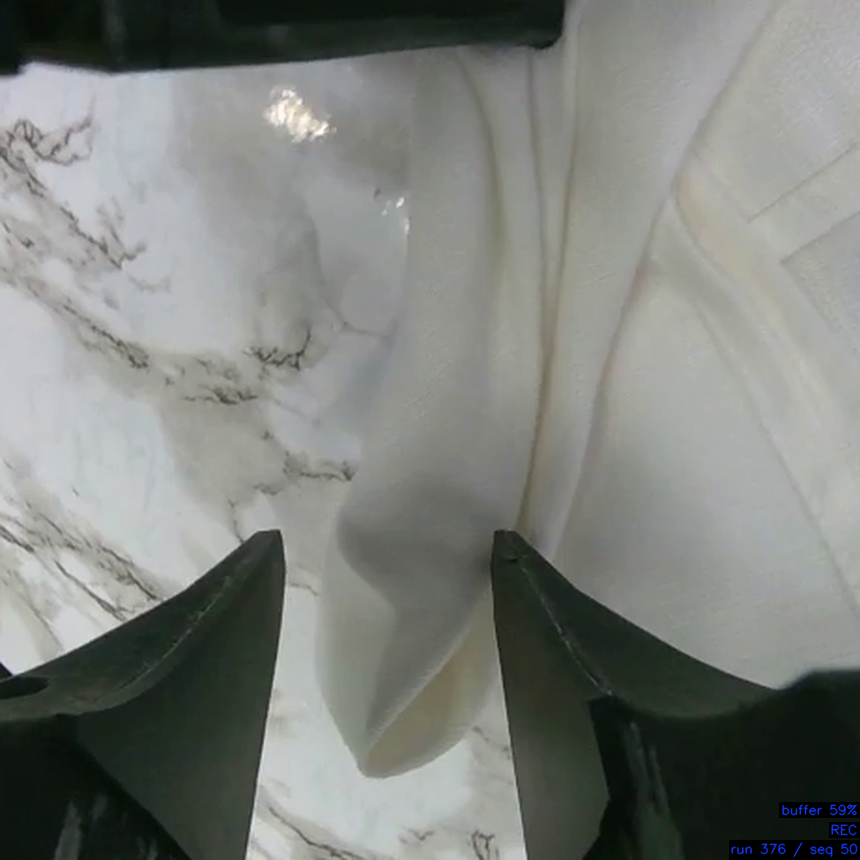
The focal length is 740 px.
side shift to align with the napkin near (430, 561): 9 mm to the right
